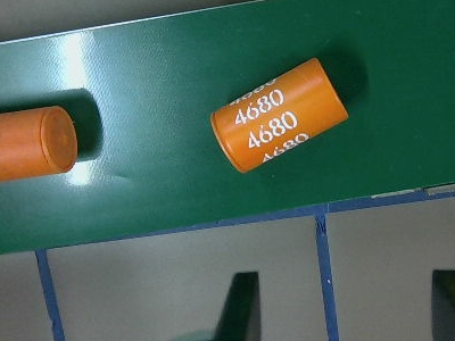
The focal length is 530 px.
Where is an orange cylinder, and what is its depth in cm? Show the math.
Pixel: (295, 107)
Edge pixels: (222, 146), (332, 86)
Size in pixels = √((332 − 222)² + (146 − 86)²) = 125 px
Actual size ≈ 8.1 cm
Distance = focal length × actual size ÷ size in pixels = 530 × 8.1 ÷ 125 = 34.3 cm
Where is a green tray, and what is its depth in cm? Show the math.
Pixel: (415, 50)
Edge pixels: (208, 9), (239, 216)
Size in pixels = √((239 − 208)² + (216 − 9)²) = 209 px
Actual size ≈ 14.9 cm
Distance = focal length × actual size ÷ size in pixels = 530 × 14.9 ÷ 209 = 37.8 cm
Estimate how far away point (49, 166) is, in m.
0.349
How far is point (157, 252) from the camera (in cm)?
46.6
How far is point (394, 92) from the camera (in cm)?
37.4
